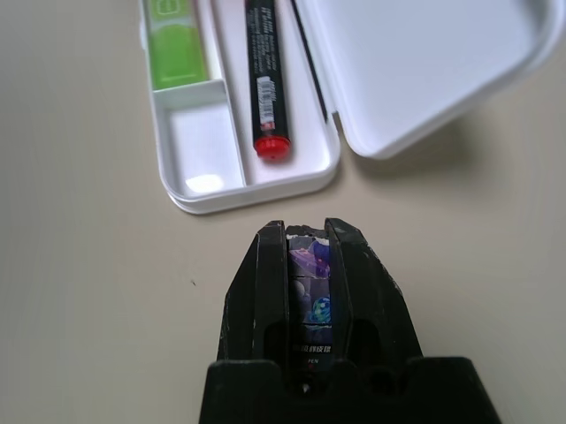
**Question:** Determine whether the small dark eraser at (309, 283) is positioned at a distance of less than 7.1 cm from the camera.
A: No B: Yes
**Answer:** A: No

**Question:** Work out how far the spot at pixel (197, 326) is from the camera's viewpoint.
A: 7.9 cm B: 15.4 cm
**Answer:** B: 15.4 cm

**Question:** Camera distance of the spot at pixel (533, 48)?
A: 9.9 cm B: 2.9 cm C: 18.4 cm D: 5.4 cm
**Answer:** A: 9.9 cm

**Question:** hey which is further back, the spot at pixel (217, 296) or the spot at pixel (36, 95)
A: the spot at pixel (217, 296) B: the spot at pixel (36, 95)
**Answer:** B: the spot at pixel (36, 95)

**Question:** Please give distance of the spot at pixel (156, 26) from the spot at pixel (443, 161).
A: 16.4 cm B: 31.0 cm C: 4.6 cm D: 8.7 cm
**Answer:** A: 16.4 cm

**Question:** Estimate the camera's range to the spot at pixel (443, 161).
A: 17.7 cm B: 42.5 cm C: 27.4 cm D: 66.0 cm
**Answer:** A: 17.7 cm

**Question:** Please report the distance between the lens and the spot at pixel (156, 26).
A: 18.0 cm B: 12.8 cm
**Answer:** A: 18.0 cm

